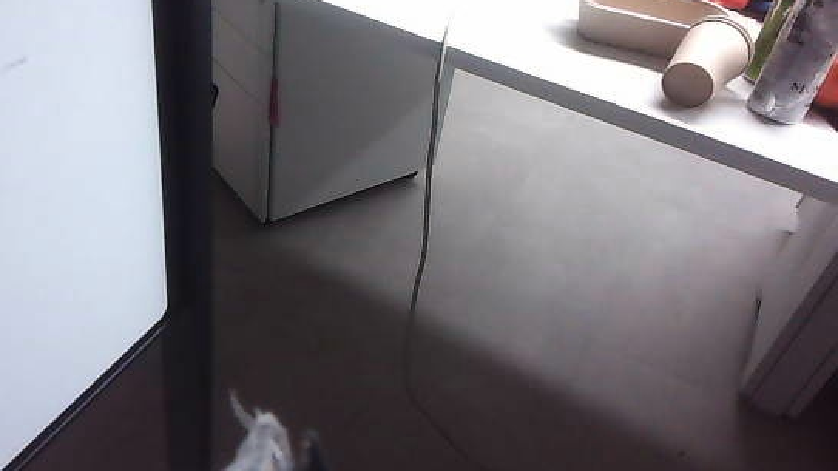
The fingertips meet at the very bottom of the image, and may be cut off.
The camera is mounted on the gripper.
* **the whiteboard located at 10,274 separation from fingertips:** 0.34 metres
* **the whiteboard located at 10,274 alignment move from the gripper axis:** left 0.18 metres, down 0.15 metres
